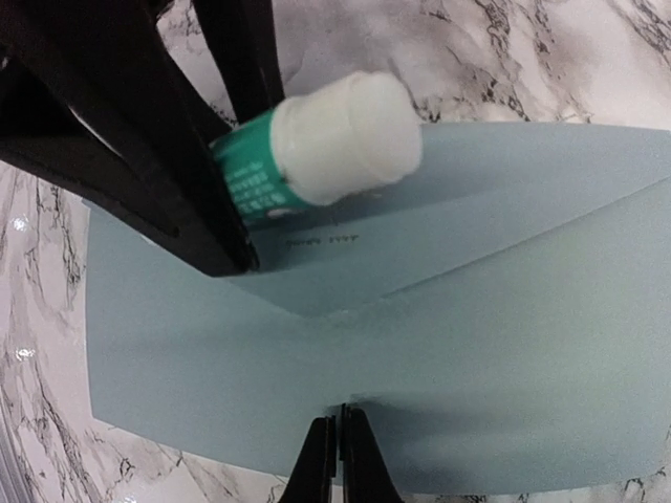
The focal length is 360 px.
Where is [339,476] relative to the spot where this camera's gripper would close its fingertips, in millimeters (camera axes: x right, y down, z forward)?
(3, 17, 1)

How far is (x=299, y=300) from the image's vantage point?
0.105m

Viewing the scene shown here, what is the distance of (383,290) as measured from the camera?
0.098 m

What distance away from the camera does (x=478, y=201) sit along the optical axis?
0.093 metres

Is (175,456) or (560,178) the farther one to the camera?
(175,456)

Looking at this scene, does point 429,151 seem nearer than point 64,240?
Yes

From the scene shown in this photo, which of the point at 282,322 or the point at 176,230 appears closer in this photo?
the point at 176,230

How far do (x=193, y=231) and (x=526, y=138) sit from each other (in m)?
0.091

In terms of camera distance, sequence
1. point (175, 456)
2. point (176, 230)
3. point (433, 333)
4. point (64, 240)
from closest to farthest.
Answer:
point (176, 230), point (433, 333), point (175, 456), point (64, 240)

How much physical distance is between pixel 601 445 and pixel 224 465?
123mm

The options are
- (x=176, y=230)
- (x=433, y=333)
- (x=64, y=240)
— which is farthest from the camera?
(x=64, y=240)

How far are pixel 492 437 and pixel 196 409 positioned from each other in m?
0.096

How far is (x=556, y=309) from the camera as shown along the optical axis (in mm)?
84

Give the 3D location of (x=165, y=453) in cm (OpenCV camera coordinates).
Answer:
(-6.3, 7.9, 11.5)

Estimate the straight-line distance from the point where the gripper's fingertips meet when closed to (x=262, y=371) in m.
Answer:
0.028

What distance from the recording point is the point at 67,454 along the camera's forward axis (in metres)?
0.134

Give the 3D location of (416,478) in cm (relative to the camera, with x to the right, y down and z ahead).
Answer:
(2.6, 6.8, 9.0)

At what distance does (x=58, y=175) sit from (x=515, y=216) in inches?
4.34

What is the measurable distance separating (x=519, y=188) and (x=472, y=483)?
8.7 centimetres

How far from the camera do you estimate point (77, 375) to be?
0.132m

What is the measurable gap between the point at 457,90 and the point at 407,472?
0.377 feet

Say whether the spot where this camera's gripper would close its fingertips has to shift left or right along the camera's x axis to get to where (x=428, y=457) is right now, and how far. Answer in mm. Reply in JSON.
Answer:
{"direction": "right", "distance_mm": 28}

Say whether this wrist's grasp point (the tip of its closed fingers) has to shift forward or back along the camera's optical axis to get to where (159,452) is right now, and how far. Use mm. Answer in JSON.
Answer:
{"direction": "forward", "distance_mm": 23}

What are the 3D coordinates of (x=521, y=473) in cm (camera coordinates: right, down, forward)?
(5.7, 6.6, 8.1)

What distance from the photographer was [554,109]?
89 millimetres

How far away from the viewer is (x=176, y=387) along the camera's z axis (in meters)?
0.115

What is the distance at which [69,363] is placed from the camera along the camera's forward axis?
134mm
